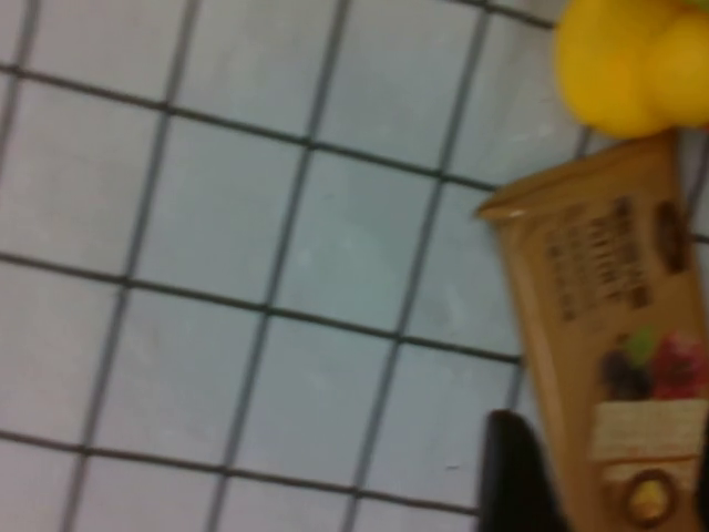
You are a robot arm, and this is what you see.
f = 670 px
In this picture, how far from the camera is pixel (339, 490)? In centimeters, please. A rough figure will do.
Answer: Around 21 cm.
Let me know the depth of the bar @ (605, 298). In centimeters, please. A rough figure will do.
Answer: That's 21 cm.
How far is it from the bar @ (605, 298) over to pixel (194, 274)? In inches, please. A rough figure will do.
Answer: Somewhere around 5 in.
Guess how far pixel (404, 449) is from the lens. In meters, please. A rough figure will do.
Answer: 0.21 m, roughly.
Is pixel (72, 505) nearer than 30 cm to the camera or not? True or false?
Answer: true
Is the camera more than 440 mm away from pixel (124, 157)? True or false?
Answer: false
